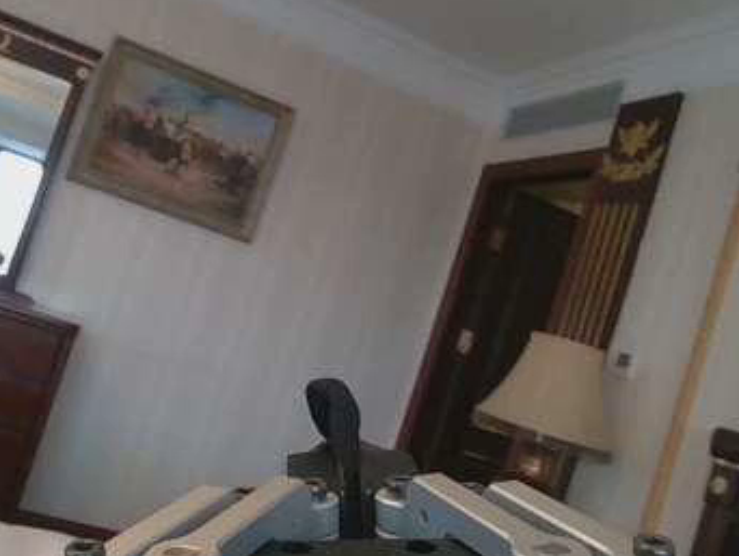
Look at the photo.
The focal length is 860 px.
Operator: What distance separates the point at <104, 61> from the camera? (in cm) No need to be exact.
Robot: Its depth is about 328 centimetres.
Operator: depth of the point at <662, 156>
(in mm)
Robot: Estimated at 2950 millimetres.
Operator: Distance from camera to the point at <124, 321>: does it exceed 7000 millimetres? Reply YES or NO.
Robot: NO
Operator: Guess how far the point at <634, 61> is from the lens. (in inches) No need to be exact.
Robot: Its depth is about 129 inches.
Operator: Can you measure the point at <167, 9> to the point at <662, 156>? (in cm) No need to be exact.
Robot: Close to 197 centimetres.
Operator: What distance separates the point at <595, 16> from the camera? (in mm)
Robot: It's roughly 3134 millimetres from the lens.
